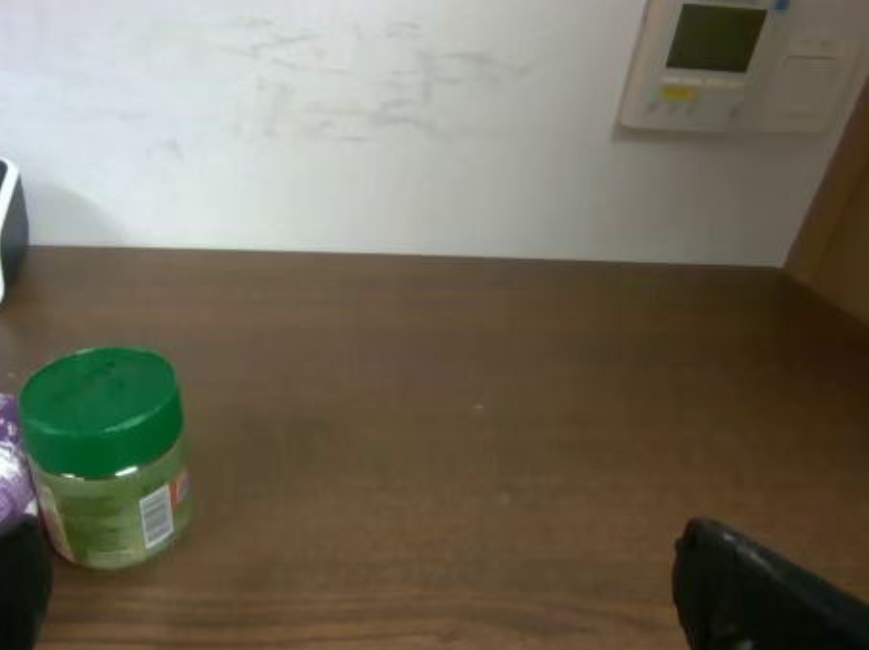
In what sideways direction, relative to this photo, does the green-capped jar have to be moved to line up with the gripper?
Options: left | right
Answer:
right
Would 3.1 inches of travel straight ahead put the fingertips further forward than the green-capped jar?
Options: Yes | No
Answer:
No
